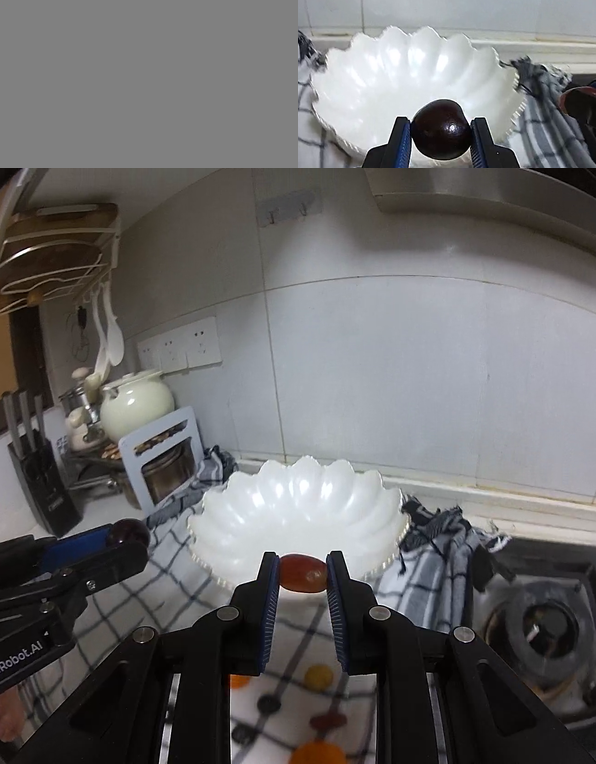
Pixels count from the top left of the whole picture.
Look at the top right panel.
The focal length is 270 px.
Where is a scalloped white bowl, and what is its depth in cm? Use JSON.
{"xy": [373, 83], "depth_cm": 41.5}
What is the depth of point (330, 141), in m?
0.320
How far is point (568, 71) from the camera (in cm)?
51.7
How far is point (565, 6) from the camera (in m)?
0.496
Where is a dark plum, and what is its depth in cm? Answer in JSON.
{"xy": [441, 130], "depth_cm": 11.5}
